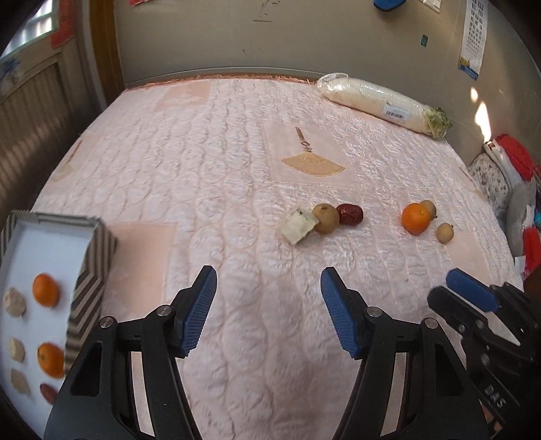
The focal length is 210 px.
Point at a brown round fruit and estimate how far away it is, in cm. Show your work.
Pixel: (352, 216)
Opposite edges: (349, 203), (349, 225)
Size in the image = 225 - 203 = 22 px
Actual size ≈ 2.0 cm
Depth = focal length · actual size / size in the image = 210 · 2.0 / 22 = 19.1 cm
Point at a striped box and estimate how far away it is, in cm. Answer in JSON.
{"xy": [93, 274], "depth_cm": 11.5}
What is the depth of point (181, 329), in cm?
6.7
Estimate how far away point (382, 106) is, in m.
0.314
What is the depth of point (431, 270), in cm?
16.4
